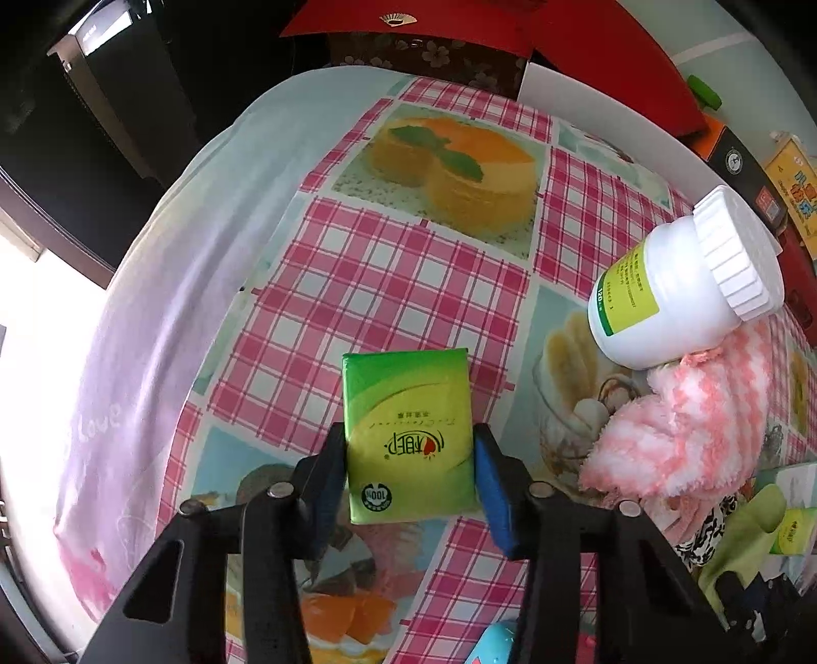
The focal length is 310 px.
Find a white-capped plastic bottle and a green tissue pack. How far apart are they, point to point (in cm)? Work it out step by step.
White-capped plastic bottle: pixel (651, 307), depth ≈ 9.5 cm
Green tissue pack: pixel (407, 404), depth ≈ 10.5 cm
Offset across the image ≈ 10.2 cm
Depth offset = 10.5 - 9.5 = 1.0 cm
Distance = √(offset across the image² + depth offset²) = √(10.2² + 1.0²) = 10.2 cm
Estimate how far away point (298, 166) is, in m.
0.158
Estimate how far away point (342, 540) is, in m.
0.112
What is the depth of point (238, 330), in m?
0.130
